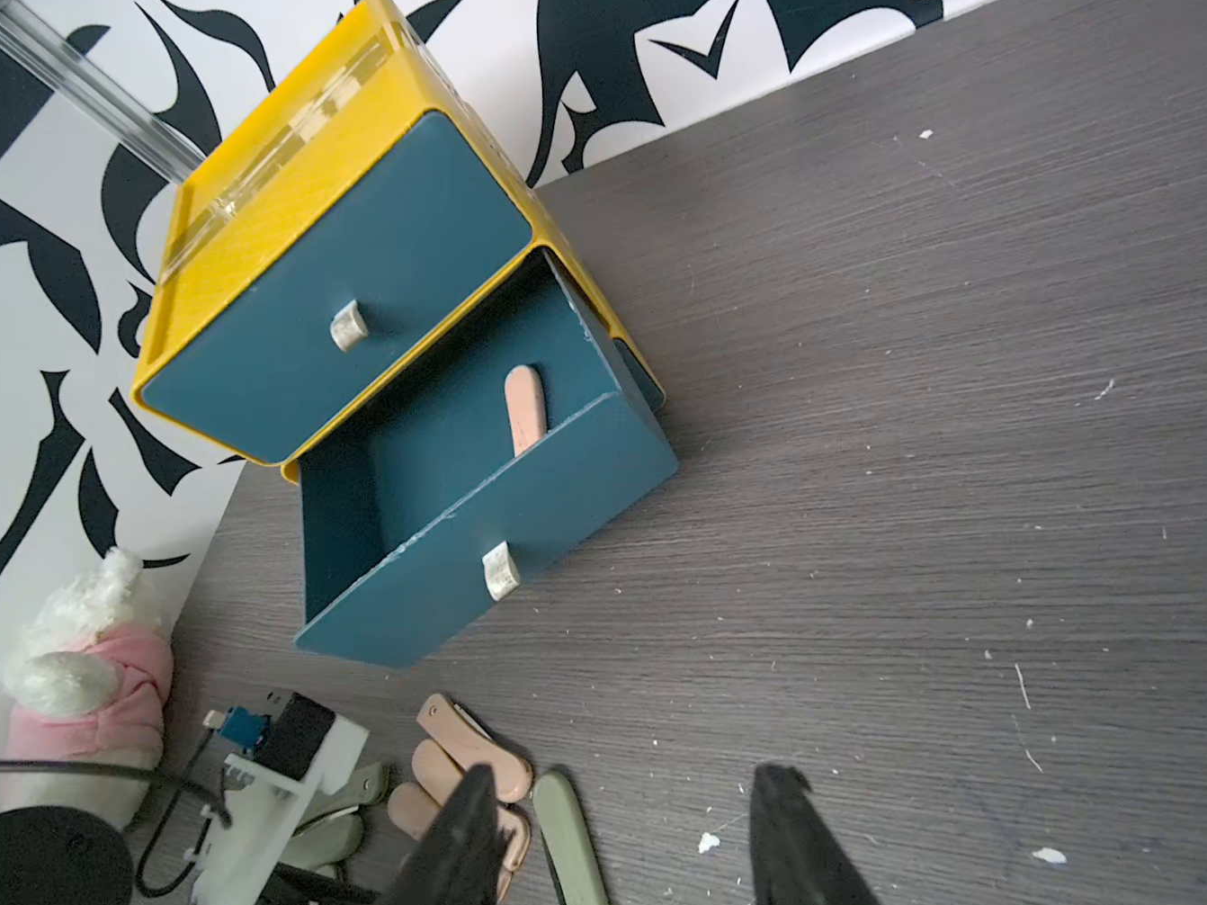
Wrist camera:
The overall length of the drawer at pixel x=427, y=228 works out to 0.178 m.
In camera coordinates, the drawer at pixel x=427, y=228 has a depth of 0.266 m.
